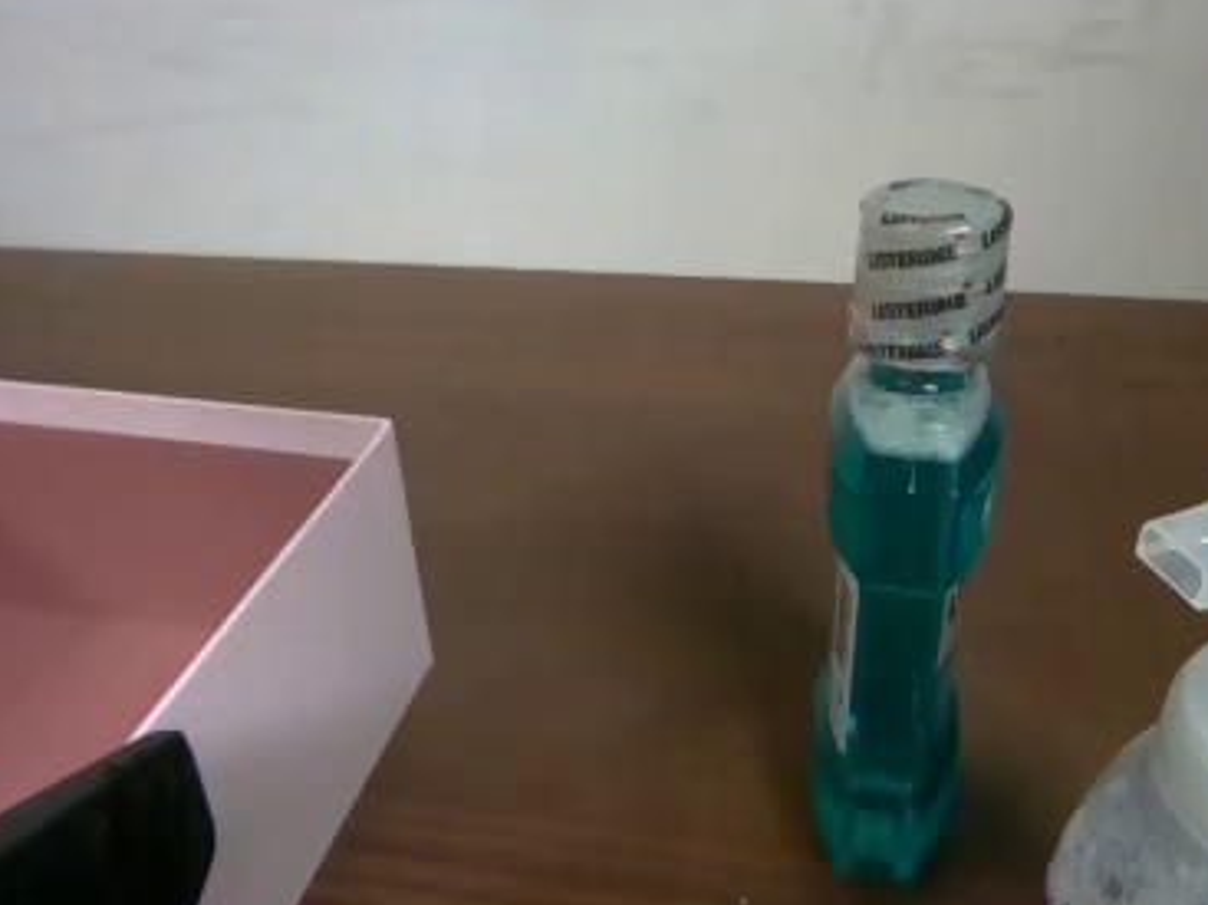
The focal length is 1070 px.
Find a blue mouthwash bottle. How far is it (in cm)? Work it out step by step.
Pixel: (913, 406)
Edge pixels: (831, 527), (982, 534)
Span in the image = sqrt((982 - 831)^2 + (534 - 527)^2) = 151 px
Actual span: about 3.2 cm
Distance from the camera = focal length * actual span / span in the image = 1070 * 3.2 / 151 = 22.7 cm
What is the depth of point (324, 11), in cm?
57.4
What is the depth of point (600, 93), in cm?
58.0
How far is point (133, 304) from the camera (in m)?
0.60
